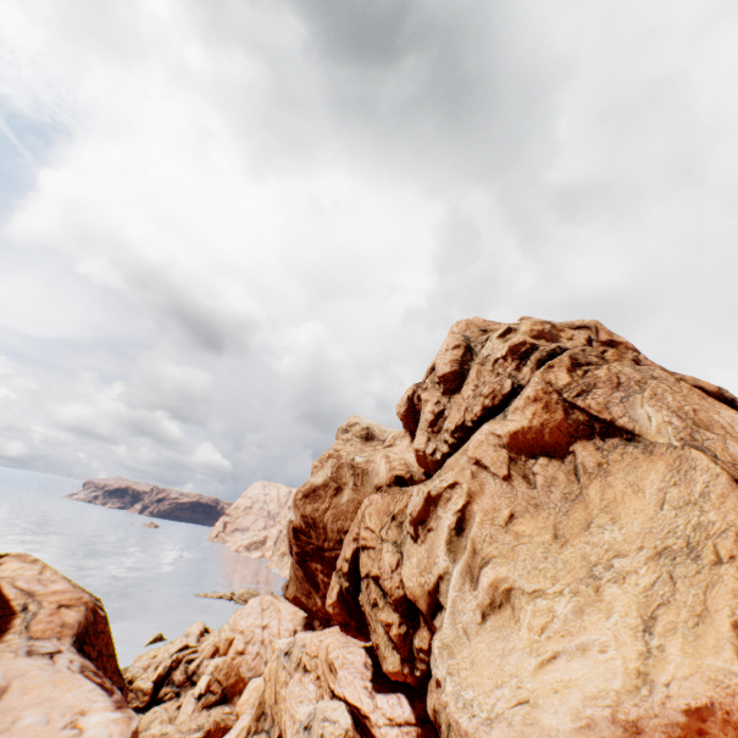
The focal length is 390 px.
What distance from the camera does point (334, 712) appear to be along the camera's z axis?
24.1m

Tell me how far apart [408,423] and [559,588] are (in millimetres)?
18790

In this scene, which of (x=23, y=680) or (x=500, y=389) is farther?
(x=500, y=389)

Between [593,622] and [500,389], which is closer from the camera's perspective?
[593,622]

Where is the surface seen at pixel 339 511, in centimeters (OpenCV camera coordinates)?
(-243, 1206, 3277)

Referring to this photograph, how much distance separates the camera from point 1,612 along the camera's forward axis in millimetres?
16686

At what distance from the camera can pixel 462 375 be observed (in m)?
24.3

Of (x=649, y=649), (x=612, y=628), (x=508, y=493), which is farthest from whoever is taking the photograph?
(x=508, y=493)

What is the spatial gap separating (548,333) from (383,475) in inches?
634

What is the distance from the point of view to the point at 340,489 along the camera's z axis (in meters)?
33.7

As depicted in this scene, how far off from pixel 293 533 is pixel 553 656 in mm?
27781

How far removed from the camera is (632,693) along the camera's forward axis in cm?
1046

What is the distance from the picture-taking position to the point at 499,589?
553 inches

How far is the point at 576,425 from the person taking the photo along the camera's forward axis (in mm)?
19656

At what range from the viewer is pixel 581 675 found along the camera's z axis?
1108 centimetres

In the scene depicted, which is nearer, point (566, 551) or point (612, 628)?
point (612, 628)

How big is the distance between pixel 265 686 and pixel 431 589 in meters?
29.9

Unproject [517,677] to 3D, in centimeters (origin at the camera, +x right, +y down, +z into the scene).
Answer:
(442, 917, 1150)

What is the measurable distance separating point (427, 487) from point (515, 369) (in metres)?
8.81

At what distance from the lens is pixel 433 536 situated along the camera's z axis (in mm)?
17724

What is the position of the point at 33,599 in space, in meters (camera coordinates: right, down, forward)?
(-15.36, 10.62, 18.06)

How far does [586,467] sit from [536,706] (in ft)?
35.4

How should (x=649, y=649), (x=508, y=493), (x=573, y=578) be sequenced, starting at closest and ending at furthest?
(x=649, y=649) < (x=573, y=578) < (x=508, y=493)
